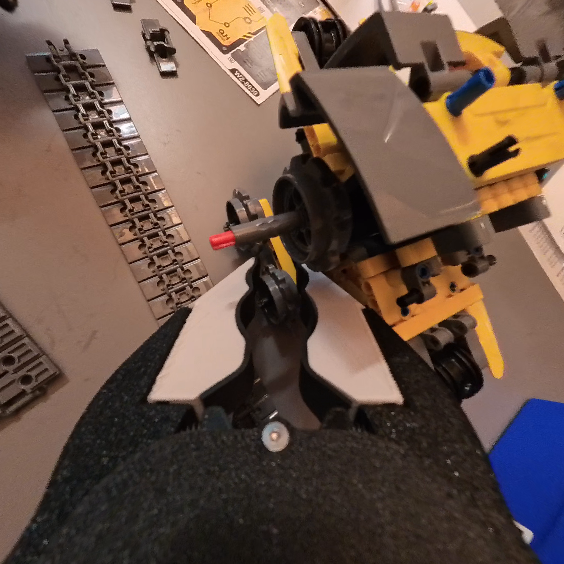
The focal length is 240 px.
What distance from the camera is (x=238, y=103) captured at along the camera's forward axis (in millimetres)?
178

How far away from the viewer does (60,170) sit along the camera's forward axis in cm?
13.7

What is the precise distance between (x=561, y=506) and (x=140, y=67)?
38.6 centimetres

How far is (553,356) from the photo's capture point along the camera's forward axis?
0.806 ft

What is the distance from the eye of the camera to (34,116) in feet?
0.447

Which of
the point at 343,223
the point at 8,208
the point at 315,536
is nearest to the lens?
the point at 315,536

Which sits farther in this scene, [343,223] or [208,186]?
[208,186]

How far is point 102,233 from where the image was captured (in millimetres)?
139

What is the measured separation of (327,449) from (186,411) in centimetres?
3.5

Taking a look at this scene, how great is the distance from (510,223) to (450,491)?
9.3 centimetres

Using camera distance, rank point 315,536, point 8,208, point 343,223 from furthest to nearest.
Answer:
point 8,208
point 343,223
point 315,536

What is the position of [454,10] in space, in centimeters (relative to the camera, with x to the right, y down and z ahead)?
(18.9, -29.7, 26.6)

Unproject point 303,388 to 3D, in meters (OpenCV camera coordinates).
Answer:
(0.007, 0.035, 0.079)

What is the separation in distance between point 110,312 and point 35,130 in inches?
4.39

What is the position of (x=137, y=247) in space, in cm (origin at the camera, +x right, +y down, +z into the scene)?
(-8.6, -2.1, 14.3)

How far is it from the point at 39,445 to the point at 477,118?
220 millimetres

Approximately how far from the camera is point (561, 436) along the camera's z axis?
0.181 m

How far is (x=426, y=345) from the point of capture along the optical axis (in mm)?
110

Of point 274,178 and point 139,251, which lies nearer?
point 139,251

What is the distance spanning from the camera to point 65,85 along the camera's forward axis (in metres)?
0.140

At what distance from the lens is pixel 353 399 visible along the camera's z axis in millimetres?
63

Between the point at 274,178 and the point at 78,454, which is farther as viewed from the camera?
the point at 274,178

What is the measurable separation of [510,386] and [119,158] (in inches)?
14.23
